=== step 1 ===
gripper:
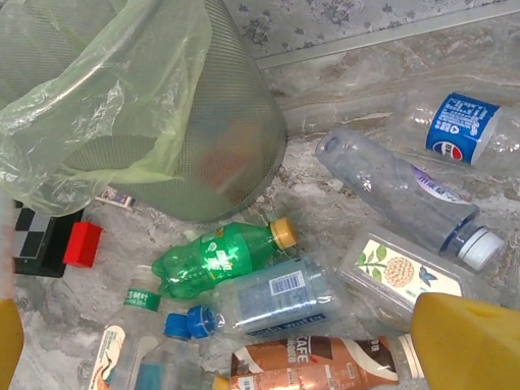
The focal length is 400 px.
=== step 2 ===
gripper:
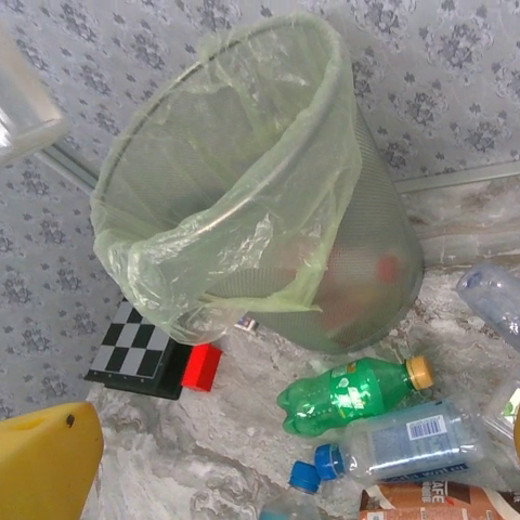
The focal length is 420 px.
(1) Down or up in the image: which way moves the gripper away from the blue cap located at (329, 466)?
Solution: up
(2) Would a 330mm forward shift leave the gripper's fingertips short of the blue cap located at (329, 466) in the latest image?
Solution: nope
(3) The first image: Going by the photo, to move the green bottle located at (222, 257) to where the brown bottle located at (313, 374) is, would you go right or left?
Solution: right
